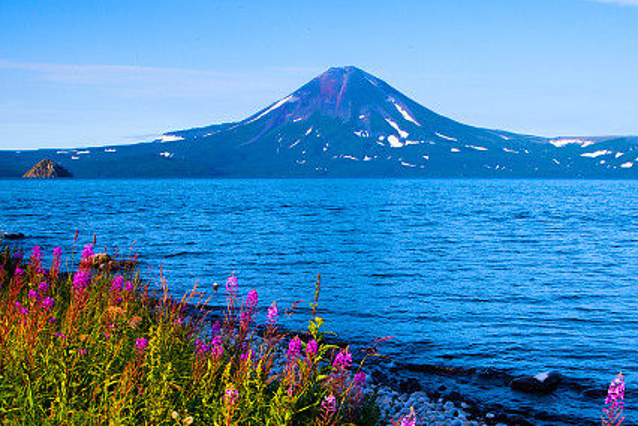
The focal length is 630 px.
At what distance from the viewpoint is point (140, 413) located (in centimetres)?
572

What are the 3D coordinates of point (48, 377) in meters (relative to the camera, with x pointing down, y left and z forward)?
(1.58, 2.56, 6.14)

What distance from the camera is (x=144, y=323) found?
30.7ft

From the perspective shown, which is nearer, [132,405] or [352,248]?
[132,405]

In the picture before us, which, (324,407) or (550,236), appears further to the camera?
(550,236)

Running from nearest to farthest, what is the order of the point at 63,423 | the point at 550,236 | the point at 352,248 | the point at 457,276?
the point at 63,423 → the point at 457,276 → the point at 352,248 → the point at 550,236

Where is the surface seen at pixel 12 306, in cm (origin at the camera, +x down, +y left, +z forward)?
(120, 379, 817)

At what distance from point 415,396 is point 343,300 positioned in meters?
12.1

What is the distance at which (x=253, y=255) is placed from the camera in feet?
127

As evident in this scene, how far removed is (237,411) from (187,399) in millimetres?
769

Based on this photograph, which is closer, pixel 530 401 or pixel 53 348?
pixel 53 348

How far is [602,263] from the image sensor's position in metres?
35.9

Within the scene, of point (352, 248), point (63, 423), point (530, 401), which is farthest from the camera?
point (352, 248)

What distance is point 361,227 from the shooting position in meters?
63.5

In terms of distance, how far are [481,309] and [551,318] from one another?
2646 mm

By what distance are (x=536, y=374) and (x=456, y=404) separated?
282 cm

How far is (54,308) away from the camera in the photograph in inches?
384

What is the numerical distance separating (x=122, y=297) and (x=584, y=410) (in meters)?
9.45

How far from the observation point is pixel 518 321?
20.9 metres

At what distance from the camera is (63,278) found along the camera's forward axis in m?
15.6

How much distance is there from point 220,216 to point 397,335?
58877 millimetres

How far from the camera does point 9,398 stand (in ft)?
18.9

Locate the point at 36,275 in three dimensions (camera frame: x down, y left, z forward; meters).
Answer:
(1.14, 4.92, 11.54)
